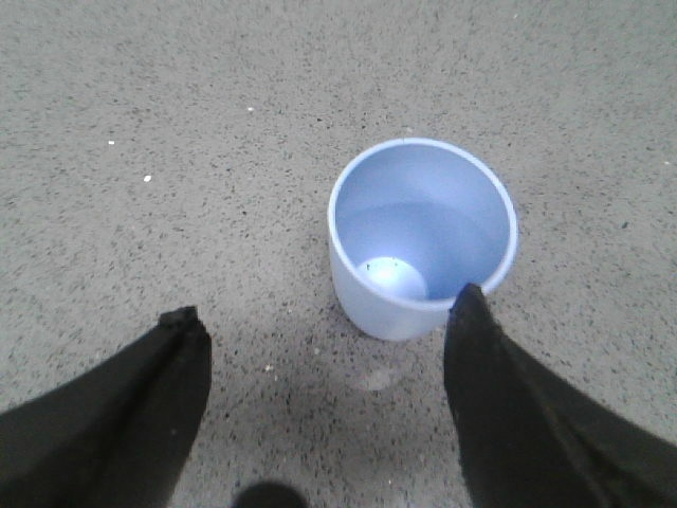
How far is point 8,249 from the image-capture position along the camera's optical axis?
312 mm

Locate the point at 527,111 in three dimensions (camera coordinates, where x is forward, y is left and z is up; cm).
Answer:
(37.7, -13.6, 8.6)

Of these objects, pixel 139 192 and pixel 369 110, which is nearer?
pixel 139 192

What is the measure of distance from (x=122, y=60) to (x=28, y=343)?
0.683 feet

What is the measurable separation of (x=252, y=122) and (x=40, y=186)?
0.461ft

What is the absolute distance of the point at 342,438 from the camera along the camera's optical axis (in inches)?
10.80

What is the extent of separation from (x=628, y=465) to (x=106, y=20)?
0.439 meters

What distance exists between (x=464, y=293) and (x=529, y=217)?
246 millimetres

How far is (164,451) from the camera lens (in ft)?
0.296

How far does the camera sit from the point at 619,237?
33.3 cm

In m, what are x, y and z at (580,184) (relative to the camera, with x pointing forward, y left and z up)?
(0.350, -0.161, 0.031)

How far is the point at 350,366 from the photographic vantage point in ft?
0.954

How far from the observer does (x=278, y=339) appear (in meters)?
0.296

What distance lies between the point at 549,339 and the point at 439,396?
74 mm

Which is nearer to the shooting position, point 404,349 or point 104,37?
point 404,349

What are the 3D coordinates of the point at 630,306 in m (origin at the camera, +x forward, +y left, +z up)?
(0.313, -0.174, -0.045)

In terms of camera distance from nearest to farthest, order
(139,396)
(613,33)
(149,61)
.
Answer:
(139,396)
(149,61)
(613,33)

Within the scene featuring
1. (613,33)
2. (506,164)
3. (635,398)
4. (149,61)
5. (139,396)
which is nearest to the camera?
(139,396)

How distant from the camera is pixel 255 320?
0.300 metres

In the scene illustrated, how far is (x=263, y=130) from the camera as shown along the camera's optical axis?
359 millimetres

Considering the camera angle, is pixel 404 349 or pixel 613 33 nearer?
pixel 404 349

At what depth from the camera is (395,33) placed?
40.6cm

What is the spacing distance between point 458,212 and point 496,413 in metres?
0.169
